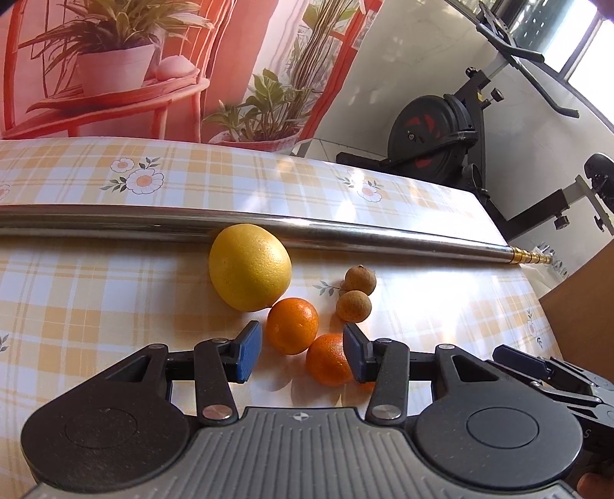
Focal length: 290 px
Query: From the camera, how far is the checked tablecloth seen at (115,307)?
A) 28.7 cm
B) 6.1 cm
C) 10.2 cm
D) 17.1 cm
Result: D) 17.1 cm
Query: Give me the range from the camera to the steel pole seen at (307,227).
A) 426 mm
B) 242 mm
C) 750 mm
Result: B) 242 mm
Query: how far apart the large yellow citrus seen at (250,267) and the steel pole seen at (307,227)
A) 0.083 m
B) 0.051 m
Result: A) 0.083 m
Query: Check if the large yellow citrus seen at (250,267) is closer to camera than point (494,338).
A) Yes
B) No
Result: A) Yes
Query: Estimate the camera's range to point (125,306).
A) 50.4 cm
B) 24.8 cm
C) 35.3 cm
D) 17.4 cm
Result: D) 17.4 cm
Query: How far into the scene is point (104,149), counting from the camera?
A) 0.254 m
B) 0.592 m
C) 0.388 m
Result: A) 0.254 m
